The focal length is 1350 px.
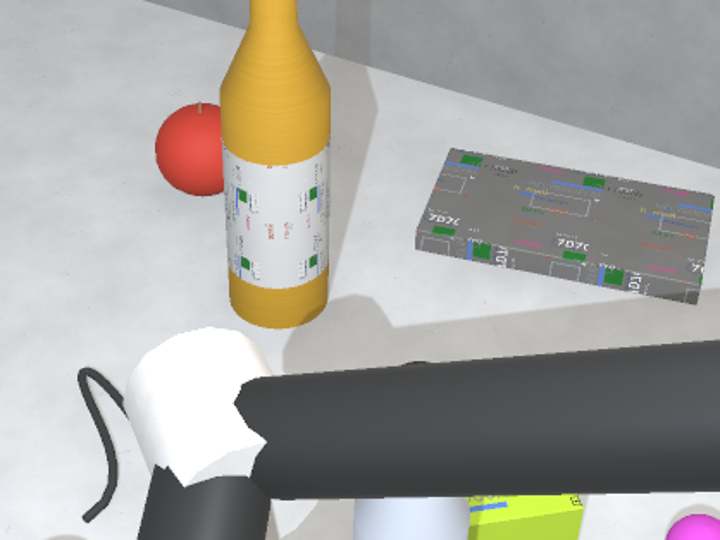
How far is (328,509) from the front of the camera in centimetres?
87.8

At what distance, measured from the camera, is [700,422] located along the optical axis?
41.4cm

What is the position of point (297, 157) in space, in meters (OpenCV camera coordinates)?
(-0.043, -0.076, 0.913)

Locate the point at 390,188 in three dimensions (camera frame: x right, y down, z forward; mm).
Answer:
(26, -69, 1148)

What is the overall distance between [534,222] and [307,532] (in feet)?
1.135

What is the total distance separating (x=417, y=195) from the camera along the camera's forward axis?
1.142 m

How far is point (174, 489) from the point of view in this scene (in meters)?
0.496

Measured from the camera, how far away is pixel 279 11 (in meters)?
0.864

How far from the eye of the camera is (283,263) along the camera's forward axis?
0.969m

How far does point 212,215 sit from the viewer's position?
43.83 inches

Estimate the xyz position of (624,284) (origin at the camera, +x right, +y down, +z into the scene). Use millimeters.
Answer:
(203, 11, 1048)

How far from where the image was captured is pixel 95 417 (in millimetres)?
927

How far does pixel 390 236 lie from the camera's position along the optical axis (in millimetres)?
1098
